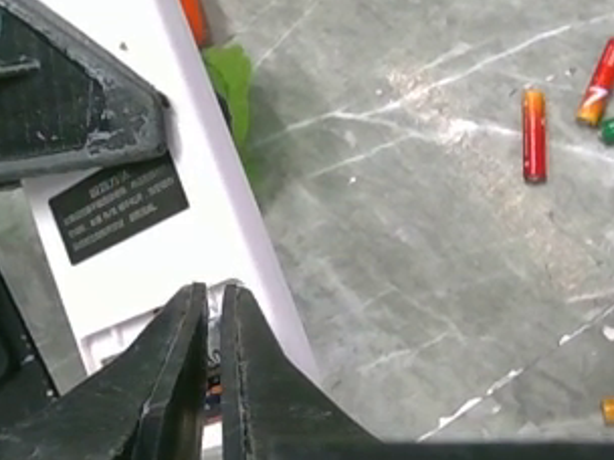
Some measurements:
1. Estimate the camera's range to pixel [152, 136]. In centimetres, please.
16.2 centimetres
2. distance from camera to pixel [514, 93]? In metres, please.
0.406 metres
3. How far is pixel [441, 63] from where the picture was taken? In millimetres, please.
421 millimetres
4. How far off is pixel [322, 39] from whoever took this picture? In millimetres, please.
445 millimetres
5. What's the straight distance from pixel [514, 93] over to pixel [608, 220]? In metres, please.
0.078 metres
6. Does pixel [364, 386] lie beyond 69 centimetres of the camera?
no
